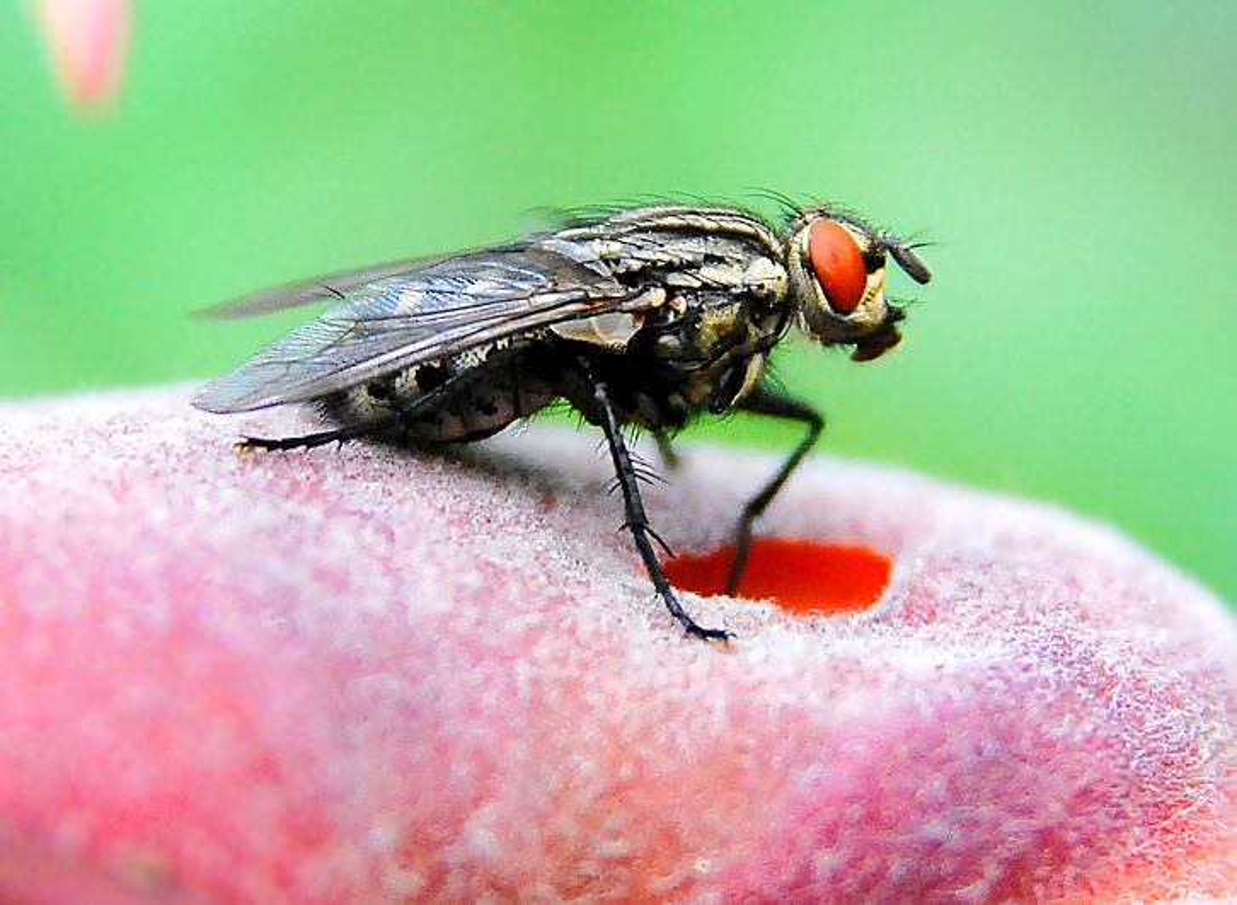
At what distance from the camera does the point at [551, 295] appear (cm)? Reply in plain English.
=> The distance from the camera to the point at [551, 295] is 3.7 centimeters.
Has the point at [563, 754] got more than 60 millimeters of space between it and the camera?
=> no
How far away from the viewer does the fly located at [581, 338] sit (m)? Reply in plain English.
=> From where the picture was taken, the fly located at [581, 338] is about 0.038 meters away.
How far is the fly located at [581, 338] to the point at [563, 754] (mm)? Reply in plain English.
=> The Euclidean distance from the fly located at [581, 338] to the point at [563, 754] measures 11 millimeters.
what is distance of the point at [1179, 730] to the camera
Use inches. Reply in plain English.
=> In this image, the depth of the point at [1179, 730] is roughly 1.2 inches.
